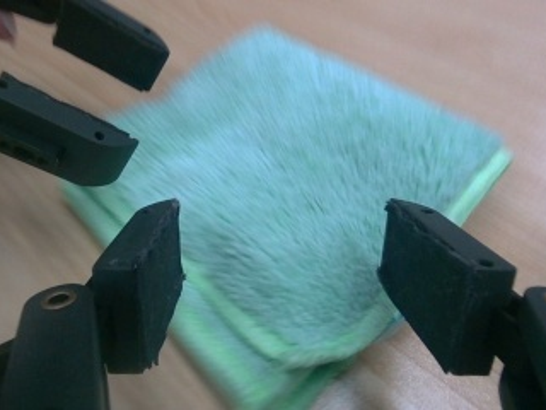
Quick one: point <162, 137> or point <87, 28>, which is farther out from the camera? point <162, 137>
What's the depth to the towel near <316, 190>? 0.140 metres
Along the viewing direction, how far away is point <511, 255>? 0.132 metres
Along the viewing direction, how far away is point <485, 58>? 0.200 metres
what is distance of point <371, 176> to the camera 0.142 metres
